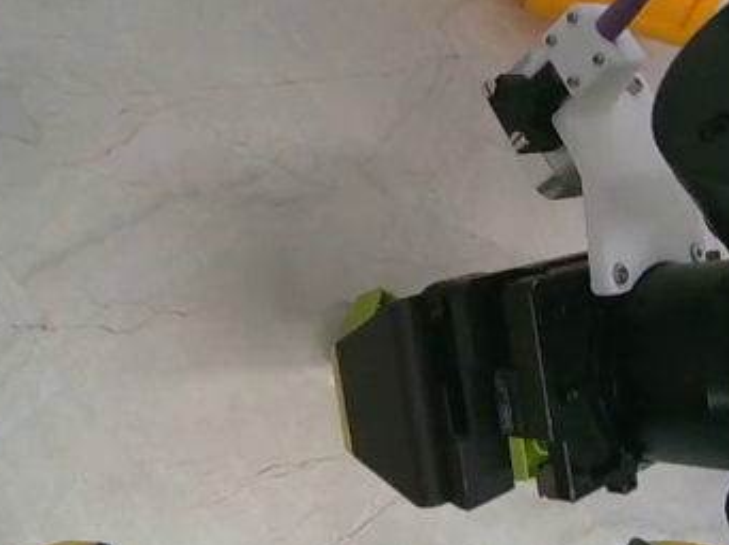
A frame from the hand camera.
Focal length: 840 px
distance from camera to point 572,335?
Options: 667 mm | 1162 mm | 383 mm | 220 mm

220 mm

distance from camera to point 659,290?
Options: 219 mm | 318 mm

219 mm

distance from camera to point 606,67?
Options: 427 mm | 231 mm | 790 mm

231 mm

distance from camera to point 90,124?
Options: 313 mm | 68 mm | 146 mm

313 mm

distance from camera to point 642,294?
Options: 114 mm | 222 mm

222 mm

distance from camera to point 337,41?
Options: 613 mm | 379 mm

379 mm

